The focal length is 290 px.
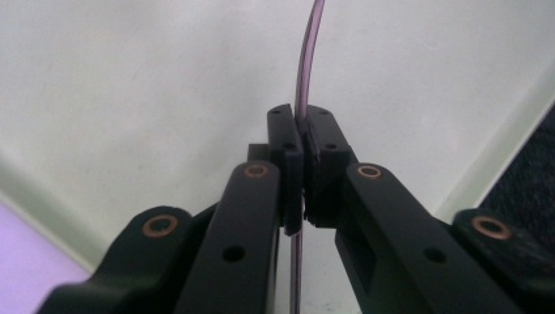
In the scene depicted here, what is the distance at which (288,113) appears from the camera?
0.107m

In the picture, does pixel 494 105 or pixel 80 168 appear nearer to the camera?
pixel 80 168

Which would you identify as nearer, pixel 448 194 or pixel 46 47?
pixel 46 47

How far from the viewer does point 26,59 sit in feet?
0.365

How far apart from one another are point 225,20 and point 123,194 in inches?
3.60

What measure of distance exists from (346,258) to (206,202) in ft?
0.235

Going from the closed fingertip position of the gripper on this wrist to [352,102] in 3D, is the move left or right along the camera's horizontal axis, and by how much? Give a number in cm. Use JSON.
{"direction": "right", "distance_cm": 3.6}

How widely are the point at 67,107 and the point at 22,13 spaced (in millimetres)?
39

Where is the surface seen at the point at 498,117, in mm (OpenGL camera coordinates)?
(143, 26, -183)

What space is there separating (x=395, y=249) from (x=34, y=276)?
137 millimetres

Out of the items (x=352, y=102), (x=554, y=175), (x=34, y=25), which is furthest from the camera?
(x=554, y=175)

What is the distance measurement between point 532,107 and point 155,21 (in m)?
0.229

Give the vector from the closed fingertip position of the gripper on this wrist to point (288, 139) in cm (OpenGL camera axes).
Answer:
(-0.1, 0.1, 1.7)

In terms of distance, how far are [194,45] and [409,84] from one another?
0.391ft

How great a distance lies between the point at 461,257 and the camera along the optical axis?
53mm

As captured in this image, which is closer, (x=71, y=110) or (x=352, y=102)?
(x=71, y=110)

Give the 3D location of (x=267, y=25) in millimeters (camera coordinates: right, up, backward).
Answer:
(-5, 65, -140)

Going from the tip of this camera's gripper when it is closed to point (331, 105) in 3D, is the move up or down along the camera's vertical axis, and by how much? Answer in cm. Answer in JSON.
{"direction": "up", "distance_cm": 2.3}

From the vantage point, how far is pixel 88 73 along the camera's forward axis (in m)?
0.117

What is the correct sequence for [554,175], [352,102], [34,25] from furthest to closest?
1. [554,175]
2. [352,102]
3. [34,25]

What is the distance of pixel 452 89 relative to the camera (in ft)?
0.565

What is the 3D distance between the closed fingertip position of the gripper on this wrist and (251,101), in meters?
0.040

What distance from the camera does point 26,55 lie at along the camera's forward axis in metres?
0.111

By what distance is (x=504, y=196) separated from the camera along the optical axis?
0.179 metres

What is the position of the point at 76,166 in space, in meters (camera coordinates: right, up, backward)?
(-0.082, -0.004, -0.115)

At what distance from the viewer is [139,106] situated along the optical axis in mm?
123

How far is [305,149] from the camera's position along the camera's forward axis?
94mm
